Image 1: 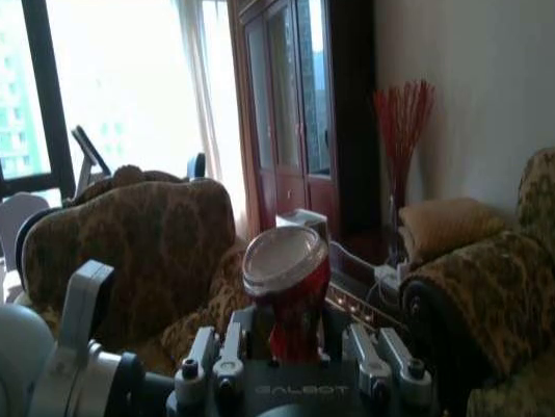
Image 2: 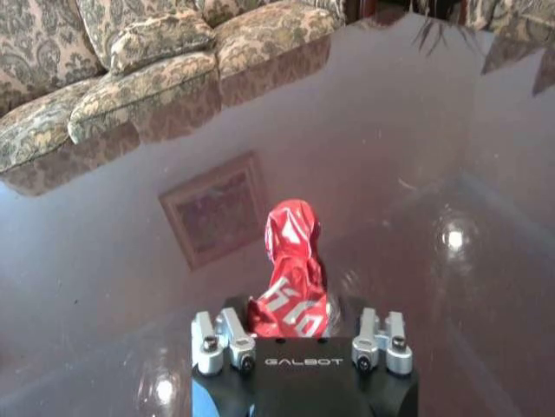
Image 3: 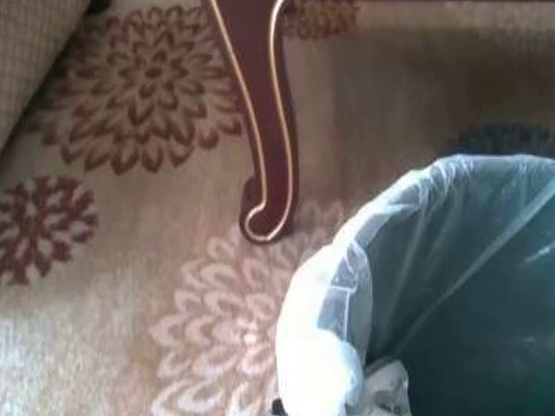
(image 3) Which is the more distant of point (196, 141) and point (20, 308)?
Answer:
point (196, 141)
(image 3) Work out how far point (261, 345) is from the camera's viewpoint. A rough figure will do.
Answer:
2 feet
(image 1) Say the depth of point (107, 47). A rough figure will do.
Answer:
12 feet
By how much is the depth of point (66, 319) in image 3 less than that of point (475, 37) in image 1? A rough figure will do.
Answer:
4 feet
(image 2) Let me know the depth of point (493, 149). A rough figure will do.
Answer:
1 foot
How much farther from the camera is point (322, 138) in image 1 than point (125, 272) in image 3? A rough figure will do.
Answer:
6 feet
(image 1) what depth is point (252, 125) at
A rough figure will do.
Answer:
12 feet
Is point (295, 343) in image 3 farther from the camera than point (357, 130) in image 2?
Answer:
no
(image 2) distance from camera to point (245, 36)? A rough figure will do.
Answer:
4 feet
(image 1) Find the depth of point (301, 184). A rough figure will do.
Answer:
10 feet
